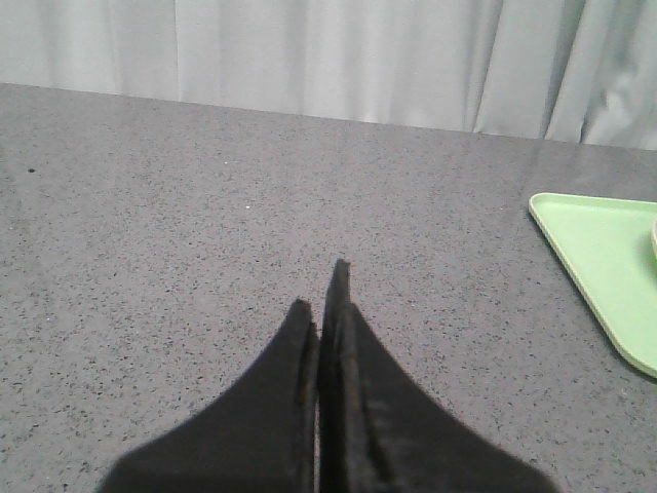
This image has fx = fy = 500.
Question: Camera-wise, the point at (258, 19) or the point at (178, 399), which is closer?
Answer: The point at (178, 399)

Question: What distance separates the point at (223, 26) from the camera?
Answer: ~69.6cm

Question: distance camera the point at (75, 411)
Answer: ~30.4cm

Question: Which is nearer to the camera, would you say: the point at (435, 399) or the point at (151, 205)?
Answer: The point at (435, 399)

Question: Estimate the camera's range to the point at (213, 349).
Answer: ~35.4cm

